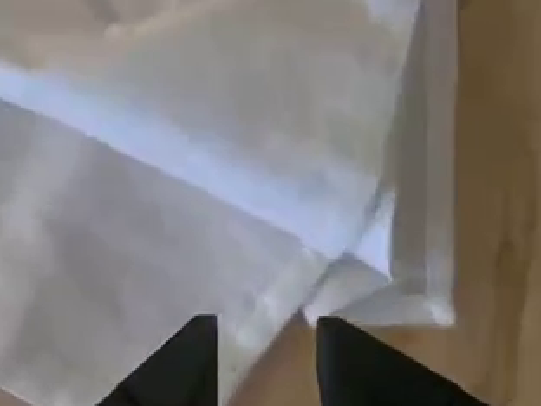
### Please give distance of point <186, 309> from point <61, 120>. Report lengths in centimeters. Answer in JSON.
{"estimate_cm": 9.5}

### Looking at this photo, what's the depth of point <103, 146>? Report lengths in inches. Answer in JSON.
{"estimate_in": 9.1}

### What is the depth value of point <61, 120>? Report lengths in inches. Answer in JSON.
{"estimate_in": 9.0}

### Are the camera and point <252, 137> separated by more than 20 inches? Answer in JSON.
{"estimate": false}

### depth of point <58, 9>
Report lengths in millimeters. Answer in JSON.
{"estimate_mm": 232}

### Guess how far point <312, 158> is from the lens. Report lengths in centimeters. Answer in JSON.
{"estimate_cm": 24.8}

